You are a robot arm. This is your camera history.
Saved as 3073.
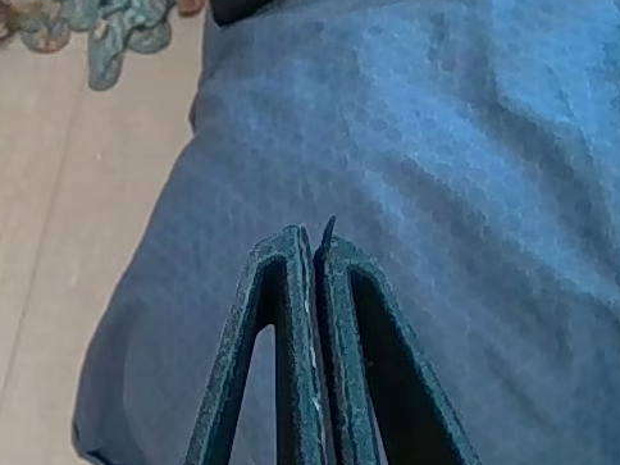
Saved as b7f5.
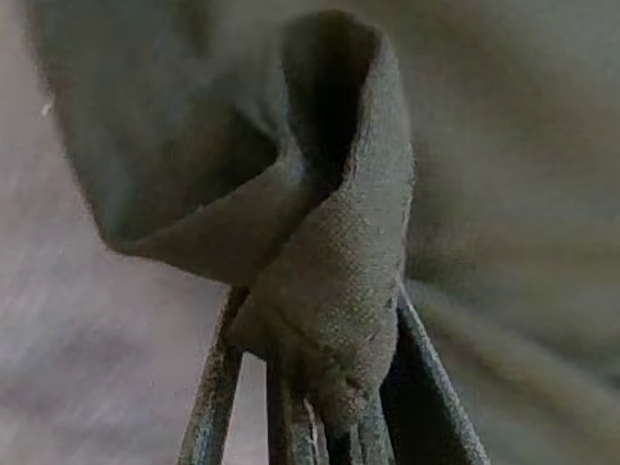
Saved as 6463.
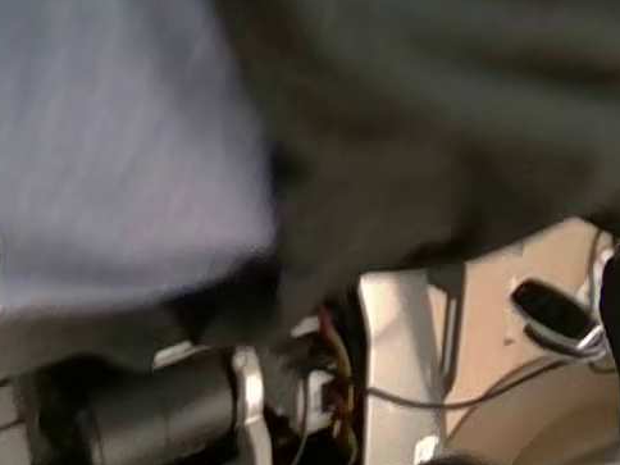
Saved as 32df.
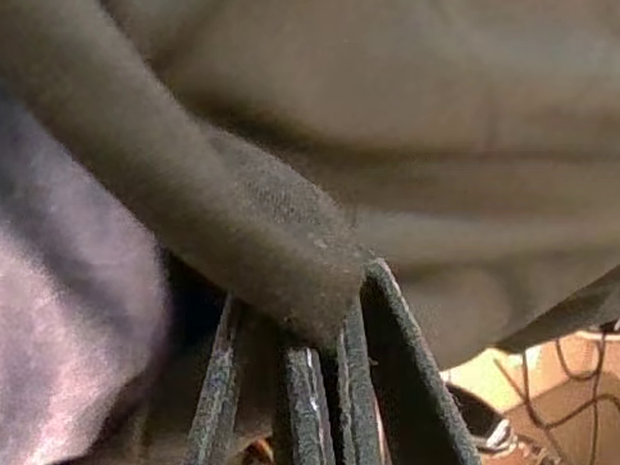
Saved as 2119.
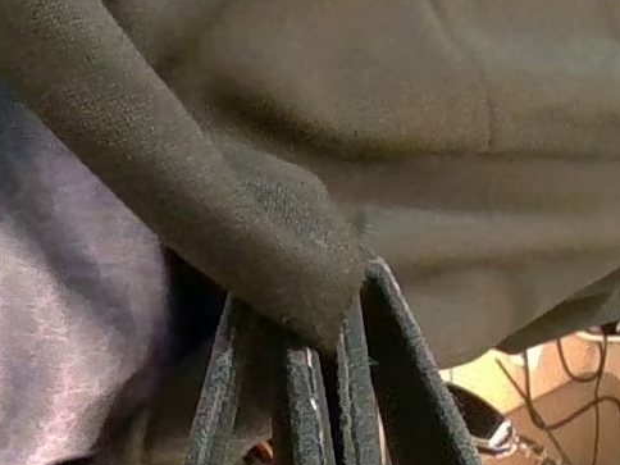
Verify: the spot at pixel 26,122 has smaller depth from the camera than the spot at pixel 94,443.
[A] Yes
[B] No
A
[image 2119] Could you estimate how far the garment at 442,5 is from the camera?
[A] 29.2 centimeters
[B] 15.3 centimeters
B
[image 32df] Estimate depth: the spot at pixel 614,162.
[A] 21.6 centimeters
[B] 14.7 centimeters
A
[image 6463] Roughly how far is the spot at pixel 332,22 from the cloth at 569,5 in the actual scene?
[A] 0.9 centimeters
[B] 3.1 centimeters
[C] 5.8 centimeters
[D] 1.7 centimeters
C
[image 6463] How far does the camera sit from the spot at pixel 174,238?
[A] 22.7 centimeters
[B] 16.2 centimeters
B
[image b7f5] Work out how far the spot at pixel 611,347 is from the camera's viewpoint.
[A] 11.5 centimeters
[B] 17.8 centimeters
B
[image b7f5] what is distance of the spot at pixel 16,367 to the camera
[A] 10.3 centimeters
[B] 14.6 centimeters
B
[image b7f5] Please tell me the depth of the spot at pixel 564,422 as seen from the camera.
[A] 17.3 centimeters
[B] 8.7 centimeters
A
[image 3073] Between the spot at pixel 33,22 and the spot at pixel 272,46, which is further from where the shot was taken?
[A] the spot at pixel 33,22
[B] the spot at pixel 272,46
A
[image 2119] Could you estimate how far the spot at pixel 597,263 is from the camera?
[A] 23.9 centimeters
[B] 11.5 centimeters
A
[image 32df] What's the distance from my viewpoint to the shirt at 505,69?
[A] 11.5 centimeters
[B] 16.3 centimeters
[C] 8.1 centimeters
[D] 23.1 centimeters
B
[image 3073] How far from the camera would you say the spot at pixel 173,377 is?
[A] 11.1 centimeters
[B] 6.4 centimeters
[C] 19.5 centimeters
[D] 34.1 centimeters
D
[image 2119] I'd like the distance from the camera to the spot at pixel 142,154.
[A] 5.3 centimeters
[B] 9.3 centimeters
B
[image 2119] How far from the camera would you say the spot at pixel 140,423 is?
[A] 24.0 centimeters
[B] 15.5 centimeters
B
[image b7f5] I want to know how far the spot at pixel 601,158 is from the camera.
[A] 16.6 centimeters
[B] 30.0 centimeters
A
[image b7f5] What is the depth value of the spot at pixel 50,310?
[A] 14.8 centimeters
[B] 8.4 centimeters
A
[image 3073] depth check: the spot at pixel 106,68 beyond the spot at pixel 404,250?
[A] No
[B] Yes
B
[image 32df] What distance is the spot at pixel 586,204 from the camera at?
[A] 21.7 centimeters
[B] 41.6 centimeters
A
